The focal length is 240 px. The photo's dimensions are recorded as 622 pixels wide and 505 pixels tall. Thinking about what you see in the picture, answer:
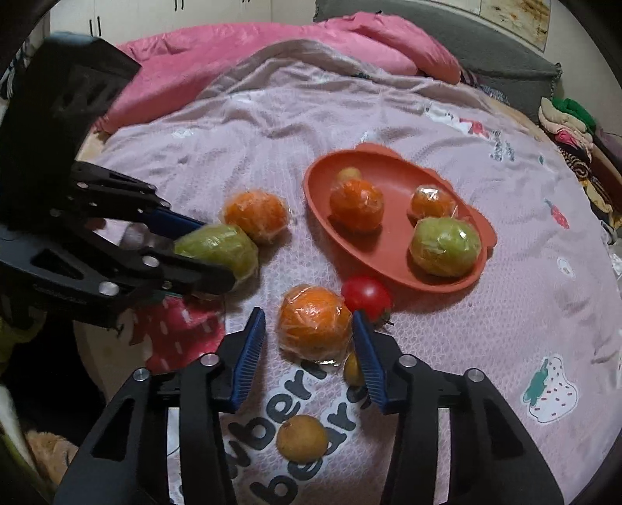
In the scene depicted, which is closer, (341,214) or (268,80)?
(341,214)

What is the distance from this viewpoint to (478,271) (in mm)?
131

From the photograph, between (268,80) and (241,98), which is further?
(268,80)

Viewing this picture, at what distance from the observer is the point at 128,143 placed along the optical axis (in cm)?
23.2

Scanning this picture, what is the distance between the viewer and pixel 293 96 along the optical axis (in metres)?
0.293

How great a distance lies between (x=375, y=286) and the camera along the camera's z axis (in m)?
0.130

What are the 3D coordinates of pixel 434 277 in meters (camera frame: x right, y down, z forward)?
(0.088, 0.015, 0.149)

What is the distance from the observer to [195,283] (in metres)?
0.108

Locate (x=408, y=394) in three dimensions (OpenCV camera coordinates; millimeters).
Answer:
(33, 45, 64)

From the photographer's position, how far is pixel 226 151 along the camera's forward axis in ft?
0.726

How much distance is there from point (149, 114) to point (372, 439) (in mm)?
504

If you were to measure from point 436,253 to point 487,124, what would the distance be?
54.4 cm

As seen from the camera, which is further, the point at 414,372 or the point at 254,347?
the point at 254,347

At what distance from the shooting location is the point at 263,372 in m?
0.118

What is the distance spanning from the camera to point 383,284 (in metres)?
0.142

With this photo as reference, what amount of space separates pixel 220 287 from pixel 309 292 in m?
0.049

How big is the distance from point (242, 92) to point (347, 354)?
39.2cm
